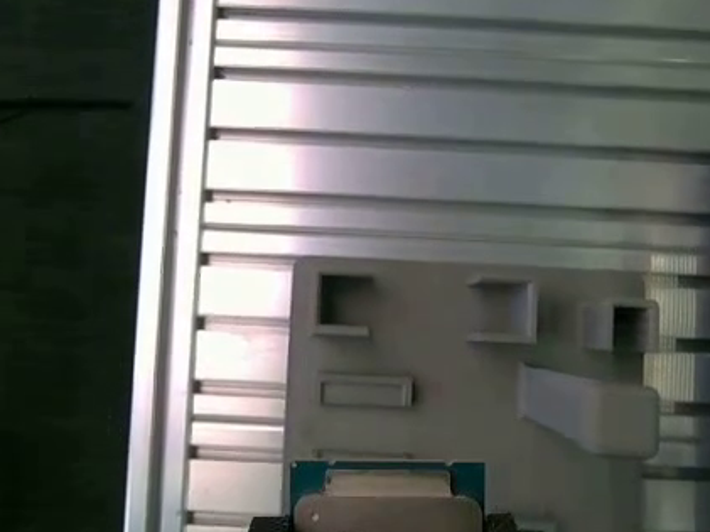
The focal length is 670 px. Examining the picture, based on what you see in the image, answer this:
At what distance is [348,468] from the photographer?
0.537ft

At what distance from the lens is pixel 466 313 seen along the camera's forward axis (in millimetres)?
412

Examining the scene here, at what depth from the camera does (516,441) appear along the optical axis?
1.329 ft

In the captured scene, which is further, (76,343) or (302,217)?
(76,343)

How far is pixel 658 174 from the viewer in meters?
0.428

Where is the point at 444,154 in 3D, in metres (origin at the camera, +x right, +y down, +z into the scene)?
(0.057, -0.070, 0.428)

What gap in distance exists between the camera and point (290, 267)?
421mm

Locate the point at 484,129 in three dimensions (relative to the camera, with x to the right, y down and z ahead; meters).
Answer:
(0.082, -0.087, 0.429)

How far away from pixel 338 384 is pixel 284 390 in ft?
0.124

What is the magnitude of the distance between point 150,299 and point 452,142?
0.214 meters

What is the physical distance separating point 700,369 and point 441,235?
7.17 inches

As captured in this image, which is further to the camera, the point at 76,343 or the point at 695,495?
the point at 76,343

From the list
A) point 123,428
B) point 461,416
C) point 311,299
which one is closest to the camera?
point 311,299

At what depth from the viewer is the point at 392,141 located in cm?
42.8

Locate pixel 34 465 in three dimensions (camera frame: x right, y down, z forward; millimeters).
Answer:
(-600, 373, 1230)

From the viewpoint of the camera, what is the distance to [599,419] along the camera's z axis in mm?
270

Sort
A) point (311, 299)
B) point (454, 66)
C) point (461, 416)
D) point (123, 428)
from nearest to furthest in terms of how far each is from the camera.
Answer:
point (311, 299)
point (461, 416)
point (454, 66)
point (123, 428)

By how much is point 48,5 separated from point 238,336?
1.189m

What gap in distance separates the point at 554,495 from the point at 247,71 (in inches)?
12.87

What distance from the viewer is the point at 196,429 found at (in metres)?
0.410

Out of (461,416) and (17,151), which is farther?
(17,151)

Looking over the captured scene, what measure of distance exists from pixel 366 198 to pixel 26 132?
3.612 feet

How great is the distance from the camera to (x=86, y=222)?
127.7cm
